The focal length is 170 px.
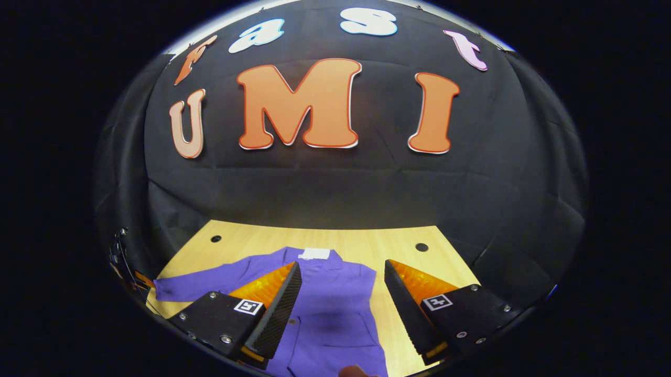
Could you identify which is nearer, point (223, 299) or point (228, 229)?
point (223, 299)

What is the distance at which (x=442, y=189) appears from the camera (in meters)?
0.531

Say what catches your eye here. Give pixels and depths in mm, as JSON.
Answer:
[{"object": "purple button-up garment", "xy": [329, 309], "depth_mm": 313}, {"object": "white tag", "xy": [313, 254], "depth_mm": 514}, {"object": "wooden table", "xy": [399, 245], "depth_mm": 569}]

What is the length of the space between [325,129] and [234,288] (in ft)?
1.839

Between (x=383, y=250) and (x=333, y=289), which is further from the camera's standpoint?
(x=383, y=250)

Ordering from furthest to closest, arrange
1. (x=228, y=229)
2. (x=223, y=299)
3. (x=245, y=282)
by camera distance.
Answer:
(x=228, y=229) → (x=245, y=282) → (x=223, y=299)

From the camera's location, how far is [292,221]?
2.090 ft

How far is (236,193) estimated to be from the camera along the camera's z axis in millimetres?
554

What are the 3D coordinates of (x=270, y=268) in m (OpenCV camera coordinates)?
(-0.198, 0.256, 0.433)

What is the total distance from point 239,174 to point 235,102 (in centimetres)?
27.0

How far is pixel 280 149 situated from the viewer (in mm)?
450

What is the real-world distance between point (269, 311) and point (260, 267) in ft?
1.485

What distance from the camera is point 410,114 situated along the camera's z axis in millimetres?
382

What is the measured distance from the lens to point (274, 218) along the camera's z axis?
24.67 inches

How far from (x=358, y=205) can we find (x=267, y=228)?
1.311ft

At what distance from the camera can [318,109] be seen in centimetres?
37.7

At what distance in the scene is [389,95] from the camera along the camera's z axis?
1.159 feet

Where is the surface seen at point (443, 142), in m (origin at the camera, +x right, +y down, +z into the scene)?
(0.331, -0.178, 0.424)
